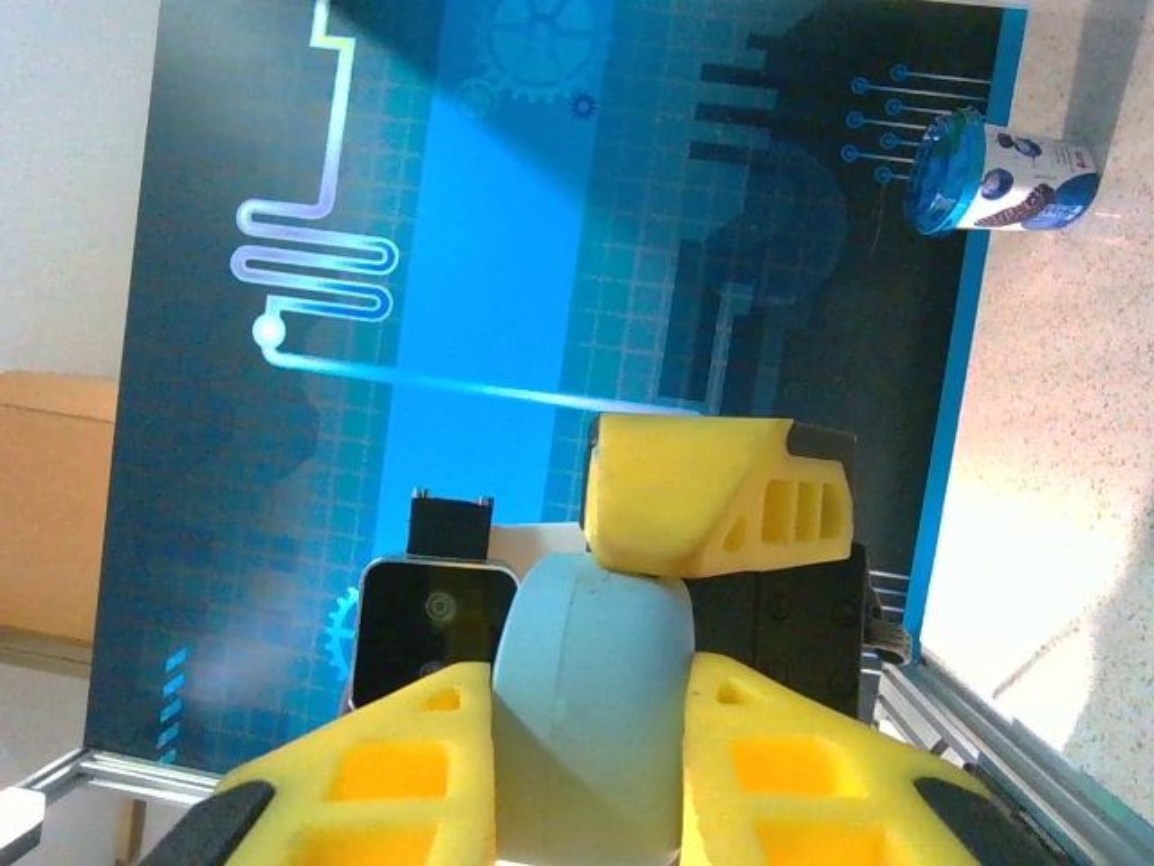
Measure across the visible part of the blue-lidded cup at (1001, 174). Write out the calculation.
True span ≈ 7.5 cm
Endpoints: (999, 127), (1004, 229)
Span in the image = √((1004 − 999)² + (229 − 127)²) = 102 px
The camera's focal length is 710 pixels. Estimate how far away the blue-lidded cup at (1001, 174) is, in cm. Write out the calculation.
Depth = focal length × true span / span in the image = 710 × 7.5 / 102 = 52.2 cm
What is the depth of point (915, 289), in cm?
75.9
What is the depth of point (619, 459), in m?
0.117
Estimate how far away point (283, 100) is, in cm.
81.4
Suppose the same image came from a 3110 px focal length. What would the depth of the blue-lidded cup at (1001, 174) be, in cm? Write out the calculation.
Depth = focal length × true span / span in the image = 3110 × 7.5 / 102 = 228.7 cm
